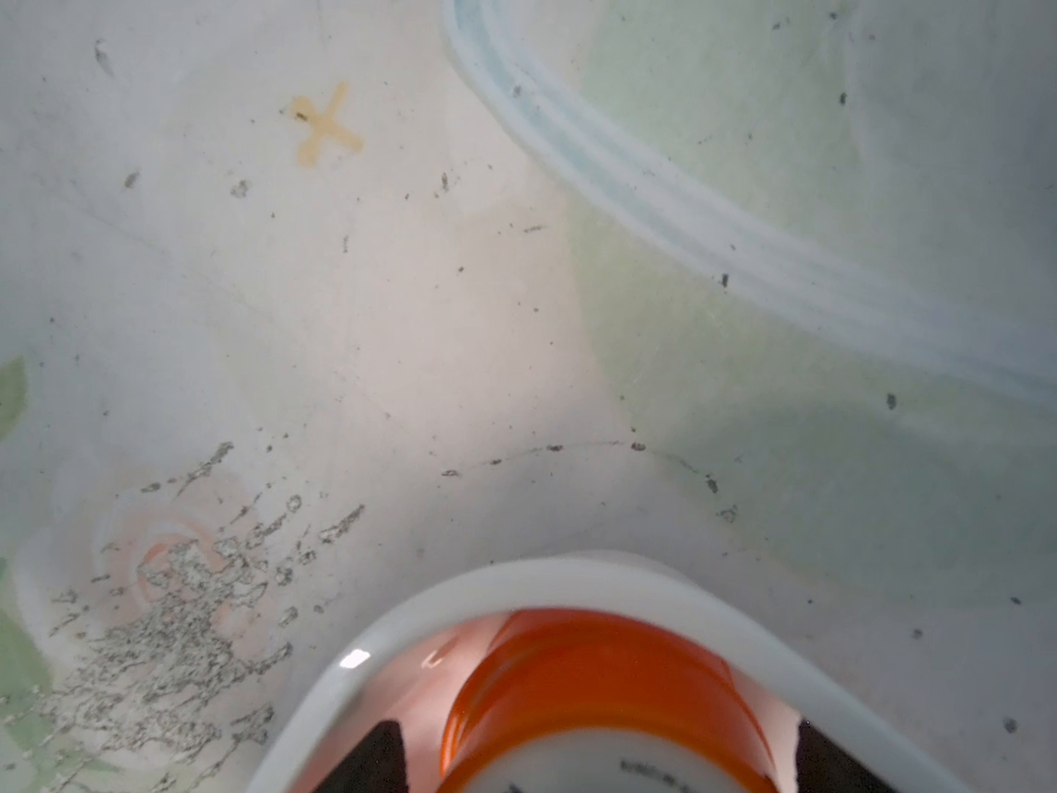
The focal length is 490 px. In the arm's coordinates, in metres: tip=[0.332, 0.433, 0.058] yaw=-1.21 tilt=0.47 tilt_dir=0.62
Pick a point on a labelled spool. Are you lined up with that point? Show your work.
Labelled spool: pixel (607, 769)
Where the gripper would land: (590, 736)
Error right in the image ≈ 0.006 m
Error up in the image ≈ 0.006 m (measured parallel to the ground, though from here the point appears below the landing spot)
Image right, in the arm's axes = (cos(yaw), sin(yaw)) = (cos(-1.21), sin(-1.21)) = (0.353, -0.936)
Image up, in the arm's axes = (-sin(yaw), cos(yaw)) = (0.936, 0.353)
Move = error right × image right + error up × image up = 0.006 × (0.353, -0.936) + 0.006 × (0.936, 0.353) = (0.008, -0.003) m
New position = tip + move = (0.332, 0.433) + (0.008, -0.003) = (0.340, 0.430) m
Distance to move = √(0.008² + (-0.003)²) = 0.009 m
Lined up (within 0.02 m)? 0.009 < 0.02, so yes
